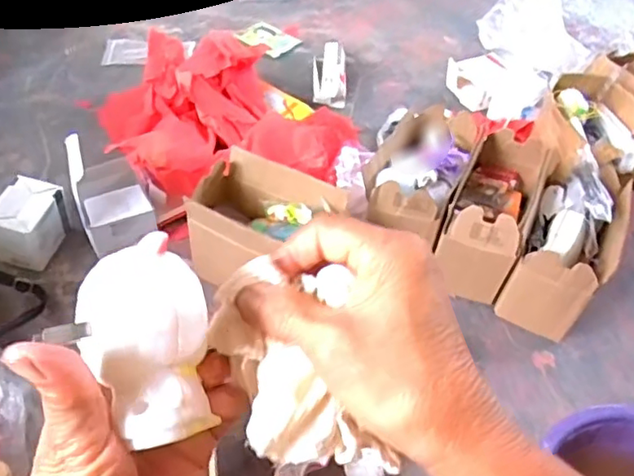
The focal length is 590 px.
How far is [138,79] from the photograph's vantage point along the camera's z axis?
1.255 m

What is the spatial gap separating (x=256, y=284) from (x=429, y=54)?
1242 mm

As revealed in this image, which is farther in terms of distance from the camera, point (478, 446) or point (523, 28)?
point (523, 28)

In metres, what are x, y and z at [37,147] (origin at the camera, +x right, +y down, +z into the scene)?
(-0.524, -0.169, 1.108)

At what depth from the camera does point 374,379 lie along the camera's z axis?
218 mm

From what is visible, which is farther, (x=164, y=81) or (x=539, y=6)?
(x=539, y=6)

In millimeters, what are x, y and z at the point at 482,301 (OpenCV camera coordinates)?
(259, 100, 925)

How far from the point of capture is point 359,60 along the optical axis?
132.8 centimetres

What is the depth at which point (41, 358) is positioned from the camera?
193mm

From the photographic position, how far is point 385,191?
841mm

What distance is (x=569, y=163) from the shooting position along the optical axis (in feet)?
3.008

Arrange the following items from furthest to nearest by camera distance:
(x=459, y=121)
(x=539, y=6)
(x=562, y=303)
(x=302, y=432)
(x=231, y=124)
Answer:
(x=539, y=6), (x=231, y=124), (x=459, y=121), (x=562, y=303), (x=302, y=432)

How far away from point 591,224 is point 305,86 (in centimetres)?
67.0

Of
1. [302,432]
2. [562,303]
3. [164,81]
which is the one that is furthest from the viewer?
[164,81]

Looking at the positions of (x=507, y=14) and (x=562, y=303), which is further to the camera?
(x=507, y=14)

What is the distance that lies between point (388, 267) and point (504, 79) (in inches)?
43.07

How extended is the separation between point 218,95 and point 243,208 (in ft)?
0.907

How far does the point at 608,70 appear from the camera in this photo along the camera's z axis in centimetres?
103.1

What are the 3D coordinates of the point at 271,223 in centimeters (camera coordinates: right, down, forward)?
(-6.4, -2.0, 84.2)

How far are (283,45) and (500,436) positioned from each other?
49.18 inches

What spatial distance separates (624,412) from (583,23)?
1.145 metres

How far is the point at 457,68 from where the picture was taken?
4.152 feet

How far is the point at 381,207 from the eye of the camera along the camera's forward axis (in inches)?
34.06
